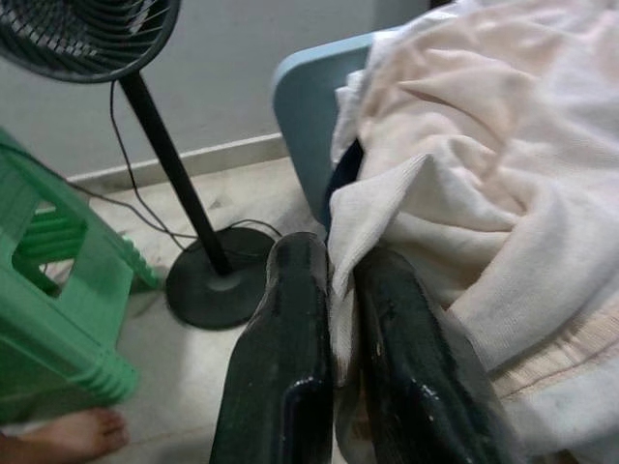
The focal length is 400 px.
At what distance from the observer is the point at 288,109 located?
13.62 inches

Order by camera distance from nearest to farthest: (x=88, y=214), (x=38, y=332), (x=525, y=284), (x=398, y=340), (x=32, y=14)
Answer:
(x=398, y=340)
(x=525, y=284)
(x=32, y=14)
(x=38, y=332)
(x=88, y=214)

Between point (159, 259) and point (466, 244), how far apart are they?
109.1 cm

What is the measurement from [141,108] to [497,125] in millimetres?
646

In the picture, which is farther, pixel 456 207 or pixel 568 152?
pixel 568 152

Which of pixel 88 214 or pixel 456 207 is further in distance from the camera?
pixel 88 214

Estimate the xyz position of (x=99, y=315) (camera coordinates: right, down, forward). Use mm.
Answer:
(-427, 165, 775)

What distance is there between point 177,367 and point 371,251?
915mm

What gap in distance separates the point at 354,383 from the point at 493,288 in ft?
0.115

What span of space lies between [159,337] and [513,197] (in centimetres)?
96.6

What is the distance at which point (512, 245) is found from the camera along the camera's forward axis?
85mm

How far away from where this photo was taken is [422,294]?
0.224 ft

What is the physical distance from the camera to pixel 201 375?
2.838 feet

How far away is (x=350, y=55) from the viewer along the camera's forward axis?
1.035 feet

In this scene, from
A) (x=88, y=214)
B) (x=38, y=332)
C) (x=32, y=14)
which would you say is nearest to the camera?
(x=32, y=14)

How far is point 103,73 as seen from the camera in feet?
1.590

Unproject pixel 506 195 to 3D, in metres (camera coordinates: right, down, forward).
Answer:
(0.050, -0.010, 0.101)

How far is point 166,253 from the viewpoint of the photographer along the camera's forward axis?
108.9cm

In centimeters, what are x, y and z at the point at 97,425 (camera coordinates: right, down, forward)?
(-44.4, 39.8, 79.9)

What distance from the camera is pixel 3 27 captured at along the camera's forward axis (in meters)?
0.445

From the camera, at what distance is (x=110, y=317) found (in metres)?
0.812

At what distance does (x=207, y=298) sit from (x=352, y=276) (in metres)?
0.925

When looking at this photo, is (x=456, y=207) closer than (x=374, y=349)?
No
